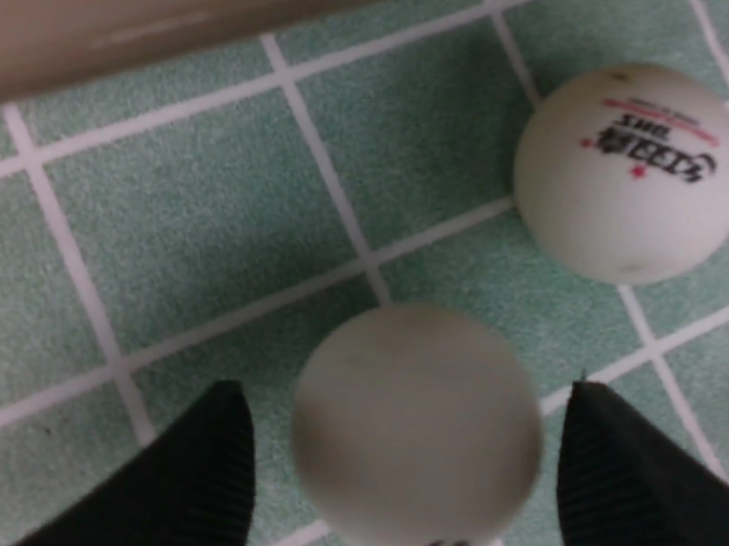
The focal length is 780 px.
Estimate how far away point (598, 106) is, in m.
0.130
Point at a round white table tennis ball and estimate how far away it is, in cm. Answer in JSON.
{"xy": [415, 425], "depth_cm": 10.7}
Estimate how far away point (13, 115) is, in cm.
14.0
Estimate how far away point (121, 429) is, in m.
0.134
